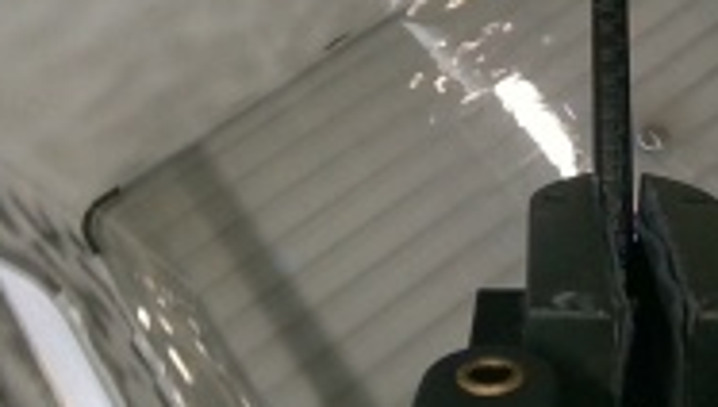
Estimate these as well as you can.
Report the depth value at the surface at [117, 186]. I need it in centimetres. Number only.
23.0
What's the range from the camera to the surface at [5, 259]? I need it in centimetres. Number only.
16.7
Distance, the surface at [128, 193] to the surface at [86, 132]? I need it in centimetres. Number only.
2.4
Camera-to-surface at [435, 255] range? I need it in centimetres. Number only.
20.5
Tell me the distance from the viewpoint to the surface at [527, 190]. I need it in centimetres. Number only.
20.6
Need depth of the surface at [439, 178] from the camera. I need it in centimetres. Number only.
21.2
Compute the norm of the vector from the surface at [527, 190] to the surface at [117, 186]. I need it in centimetres. Number only.
10.5
